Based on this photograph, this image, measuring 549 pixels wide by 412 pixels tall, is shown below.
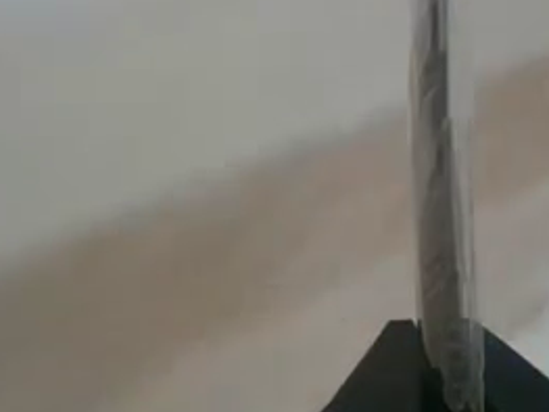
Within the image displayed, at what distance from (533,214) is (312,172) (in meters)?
0.10

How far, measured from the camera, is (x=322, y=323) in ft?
0.75

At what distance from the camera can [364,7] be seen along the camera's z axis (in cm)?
22.4

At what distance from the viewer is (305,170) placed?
0.726 ft

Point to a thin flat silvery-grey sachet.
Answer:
(435,164)

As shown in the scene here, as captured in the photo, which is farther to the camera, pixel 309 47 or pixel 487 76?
pixel 487 76

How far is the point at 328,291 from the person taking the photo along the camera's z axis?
0.23m

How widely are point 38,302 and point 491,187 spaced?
161 mm

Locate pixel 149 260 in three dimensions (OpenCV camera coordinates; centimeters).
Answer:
(-3.5, 1.6, 20.4)

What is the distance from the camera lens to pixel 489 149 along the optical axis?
250 millimetres

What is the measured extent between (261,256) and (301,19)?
0.07m

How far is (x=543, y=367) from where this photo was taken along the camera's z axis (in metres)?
0.27

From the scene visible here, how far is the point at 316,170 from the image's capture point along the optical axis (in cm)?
22.2

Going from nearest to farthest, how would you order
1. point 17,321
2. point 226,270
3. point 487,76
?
point 17,321, point 226,270, point 487,76

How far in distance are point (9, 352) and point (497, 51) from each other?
0.626 feet

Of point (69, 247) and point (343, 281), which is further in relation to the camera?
point (343, 281)

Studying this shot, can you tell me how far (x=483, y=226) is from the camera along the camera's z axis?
0.827ft

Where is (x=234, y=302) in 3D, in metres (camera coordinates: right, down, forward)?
(-0.012, 0.030, 0.216)
